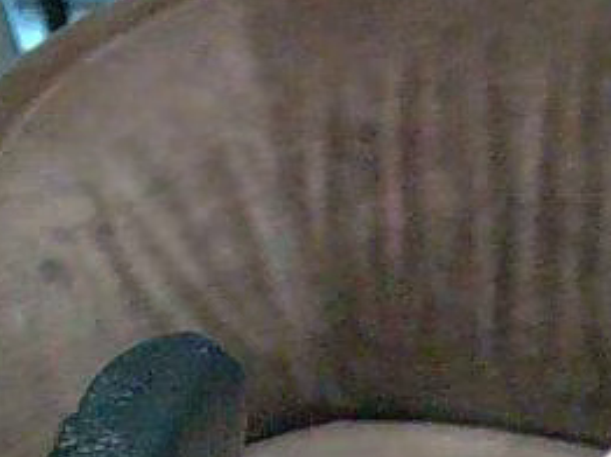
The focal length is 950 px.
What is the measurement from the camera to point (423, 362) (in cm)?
73.1

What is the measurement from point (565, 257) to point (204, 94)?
0.285 meters

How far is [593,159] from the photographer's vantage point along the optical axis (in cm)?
64.9

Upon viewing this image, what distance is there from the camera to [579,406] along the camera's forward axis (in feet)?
2.285

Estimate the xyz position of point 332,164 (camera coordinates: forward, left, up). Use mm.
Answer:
(706, -21, 46)

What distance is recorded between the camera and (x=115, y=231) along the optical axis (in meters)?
0.679

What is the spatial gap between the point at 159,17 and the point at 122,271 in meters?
0.191

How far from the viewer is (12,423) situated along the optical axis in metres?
0.644

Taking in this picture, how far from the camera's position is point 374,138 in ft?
2.290

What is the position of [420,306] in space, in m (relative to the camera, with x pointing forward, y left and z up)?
(0.713, -0.089, -0.060)

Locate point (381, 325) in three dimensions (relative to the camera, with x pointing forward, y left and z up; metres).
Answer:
(0.729, -0.060, -0.075)

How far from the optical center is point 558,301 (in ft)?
2.209

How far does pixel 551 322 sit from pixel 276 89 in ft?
0.861

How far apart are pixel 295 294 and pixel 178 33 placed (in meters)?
0.210

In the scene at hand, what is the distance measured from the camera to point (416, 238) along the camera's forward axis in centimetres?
70.0

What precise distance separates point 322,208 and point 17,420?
0.261m

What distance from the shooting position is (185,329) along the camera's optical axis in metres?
0.708

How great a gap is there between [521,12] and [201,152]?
0.807 feet
